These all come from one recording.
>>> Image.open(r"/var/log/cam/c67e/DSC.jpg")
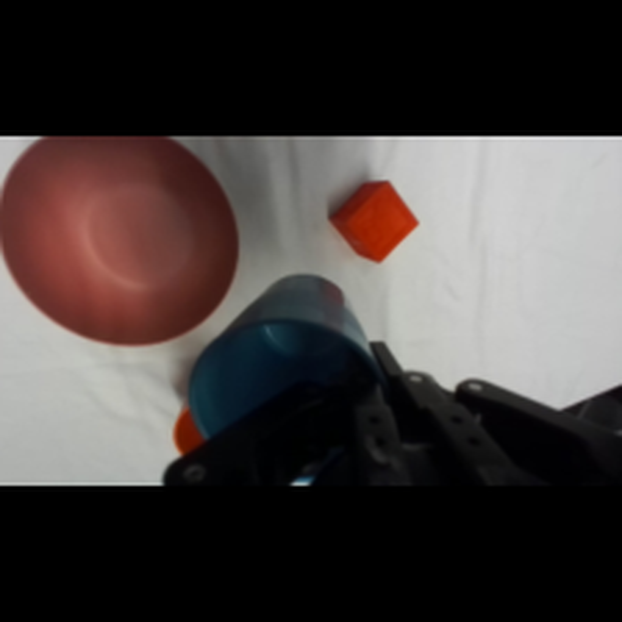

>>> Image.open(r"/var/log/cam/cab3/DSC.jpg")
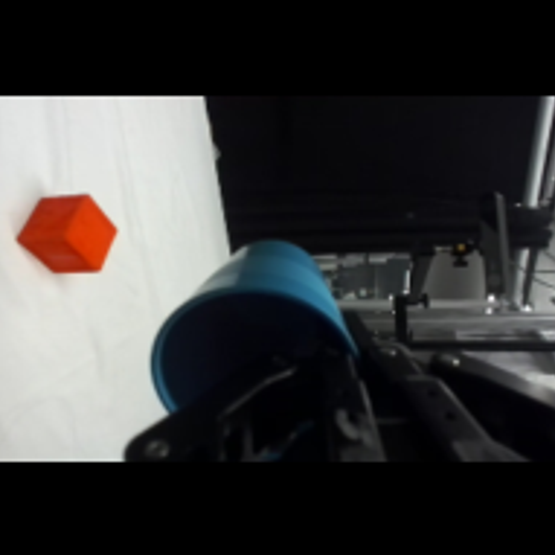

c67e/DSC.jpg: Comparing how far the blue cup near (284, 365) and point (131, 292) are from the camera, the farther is point (131, 292).
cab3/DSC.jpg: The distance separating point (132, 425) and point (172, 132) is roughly 46.1 centimeters.
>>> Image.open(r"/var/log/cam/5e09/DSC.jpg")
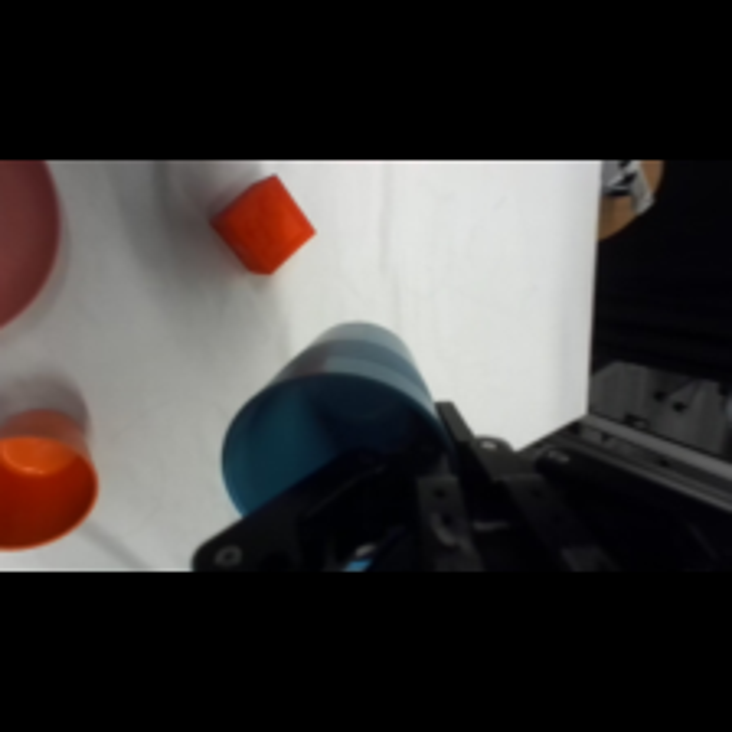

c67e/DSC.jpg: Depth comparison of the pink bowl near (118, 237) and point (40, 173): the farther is the pink bowl near (118, 237).
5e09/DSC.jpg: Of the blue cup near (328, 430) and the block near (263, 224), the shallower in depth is the blue cup.
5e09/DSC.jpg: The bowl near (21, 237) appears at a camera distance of 27.0 centimeters.
